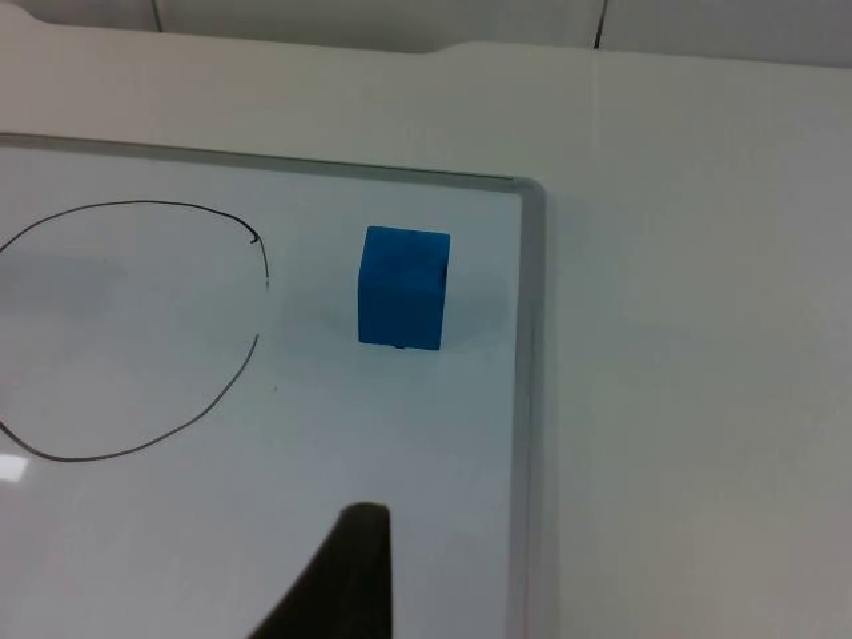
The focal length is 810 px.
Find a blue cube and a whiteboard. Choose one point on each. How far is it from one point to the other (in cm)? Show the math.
Blue cube: at (404, 262), depth ≈ 45.2 cm
Whiteboard: at (140, 306), depth ≈ 49.6 cm
Offset in the image plane ≈ 16.3 cm
Depth offset = 49.6 - 45.2 = 4.4 cm
Straight-line distance = √(offset in the image plane² + depth offset²) = √(16.3² + 4.4²) = 16.9 cm
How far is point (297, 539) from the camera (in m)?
0.399
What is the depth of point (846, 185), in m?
0.596
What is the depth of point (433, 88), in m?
0.666
